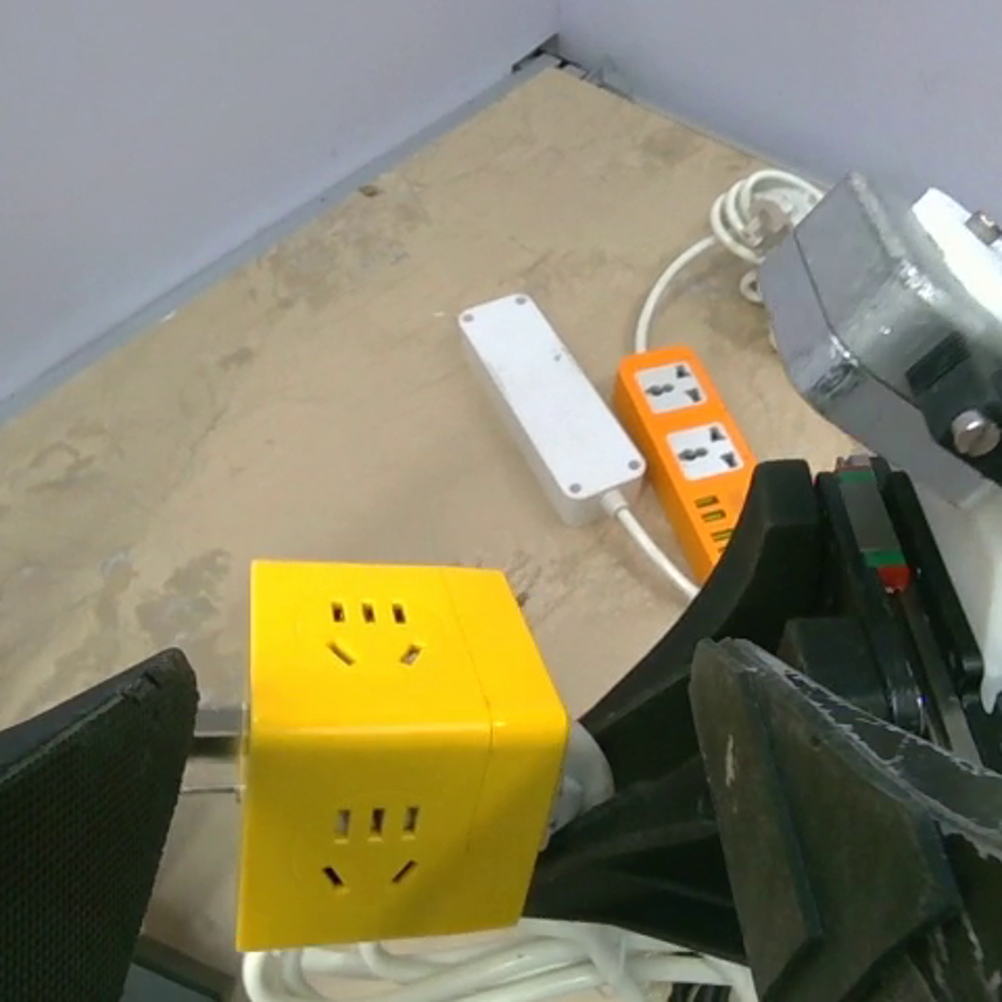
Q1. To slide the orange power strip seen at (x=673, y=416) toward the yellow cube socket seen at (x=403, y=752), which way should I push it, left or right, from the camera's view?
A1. left

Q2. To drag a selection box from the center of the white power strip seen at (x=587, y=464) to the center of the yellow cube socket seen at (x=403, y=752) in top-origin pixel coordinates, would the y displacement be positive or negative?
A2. positive

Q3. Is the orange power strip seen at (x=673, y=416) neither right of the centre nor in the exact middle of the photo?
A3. no

